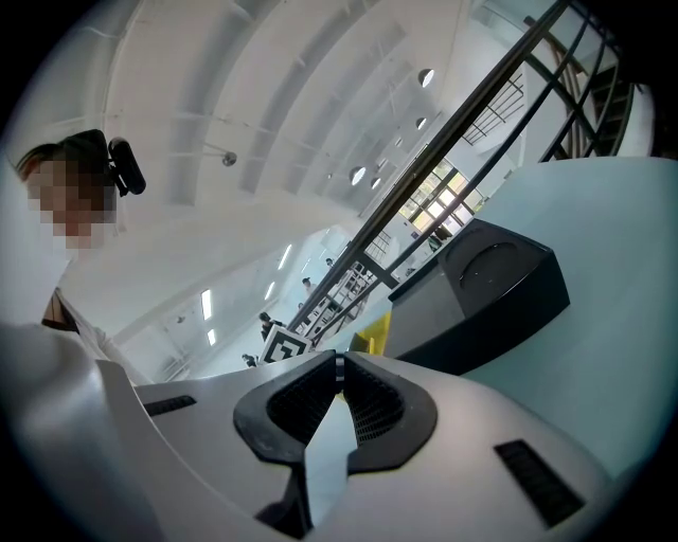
Find the real distance, not the image one, between the point at column 436, row 343 and the point at column 407, row 133. (in metres) Reply in plain English. Answer: approx 7.69 m
Estimate the distance between the camera and the point at column 325, row 219. (in metres) Reply in plain English. Answer: Around 4.80 m.
From the camera, how far is the point at column 209, row 178? (in metres) Reply in plain English. Answer: I'd say 2.06 m.
Say which is nearer to the lens: the point at column 407, row 133 or the point at column 436, row 343. Reply in plain English. Answer: The point at column 436, row 343 is the nearer one.
What's the distance from my viewpoint to the point at column 289, row 339? (in metres) Reply in plain English. Answer: The depth is 0.24 m.
